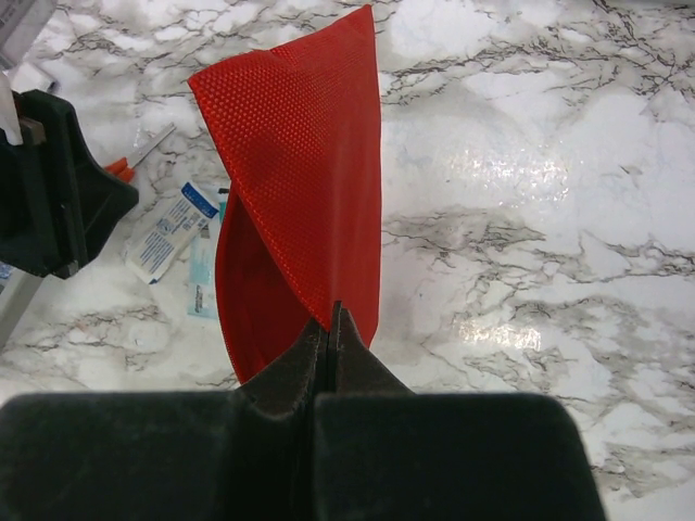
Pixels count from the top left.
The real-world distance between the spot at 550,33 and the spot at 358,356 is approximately 26.6 cm.
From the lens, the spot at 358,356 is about 9.9 cm away.
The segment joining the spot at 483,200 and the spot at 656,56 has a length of 13.3 cm.
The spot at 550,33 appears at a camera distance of 26.6 cm.
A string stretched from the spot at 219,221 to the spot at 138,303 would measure 9.8 cm.
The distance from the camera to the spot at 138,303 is 32.9 cm.
